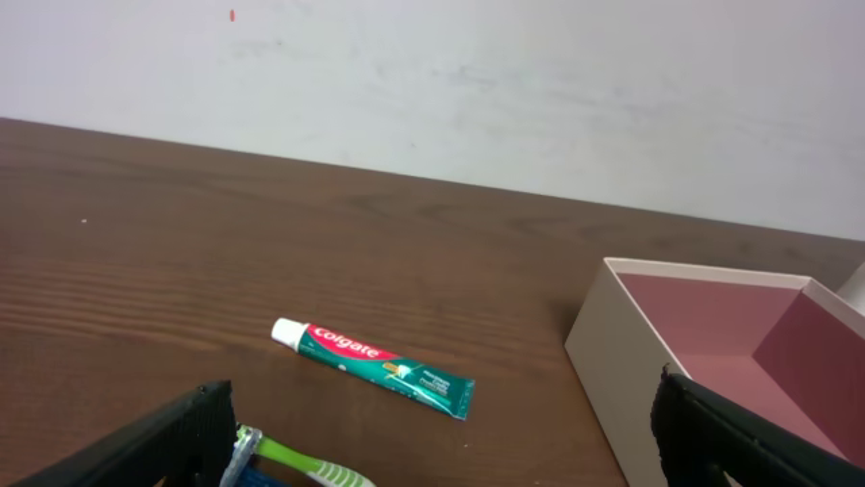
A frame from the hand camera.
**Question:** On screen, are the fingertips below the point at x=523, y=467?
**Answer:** No

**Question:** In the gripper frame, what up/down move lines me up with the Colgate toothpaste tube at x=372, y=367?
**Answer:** 135 mm down

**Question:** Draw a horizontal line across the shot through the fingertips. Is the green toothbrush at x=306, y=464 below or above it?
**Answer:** Below

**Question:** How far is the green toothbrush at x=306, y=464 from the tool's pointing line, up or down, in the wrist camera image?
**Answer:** 141 mm down

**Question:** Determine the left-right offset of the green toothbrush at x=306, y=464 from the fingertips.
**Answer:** 71 mm to the left

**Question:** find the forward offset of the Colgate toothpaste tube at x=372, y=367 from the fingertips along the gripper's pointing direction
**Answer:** Roughly 161 mm

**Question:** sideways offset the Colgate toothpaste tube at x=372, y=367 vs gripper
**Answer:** 43 mm to the left

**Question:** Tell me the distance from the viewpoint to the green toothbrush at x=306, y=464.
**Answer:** Roughly 239 mm

